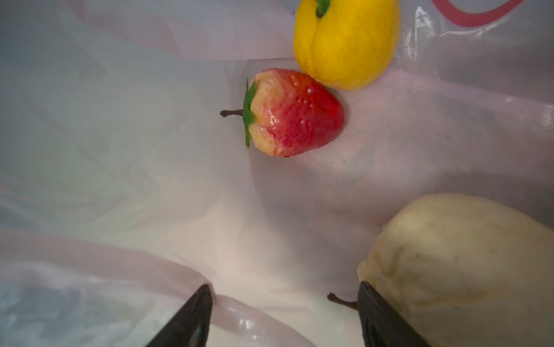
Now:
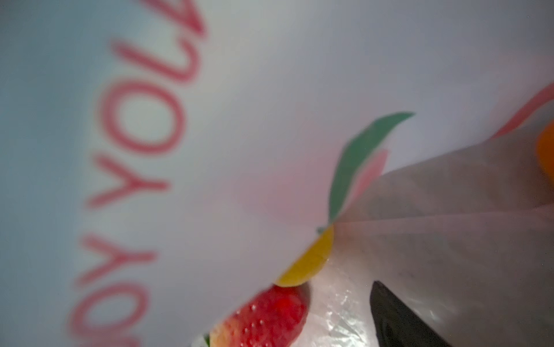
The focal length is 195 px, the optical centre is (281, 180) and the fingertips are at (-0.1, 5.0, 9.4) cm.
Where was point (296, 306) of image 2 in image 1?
[339, 116]
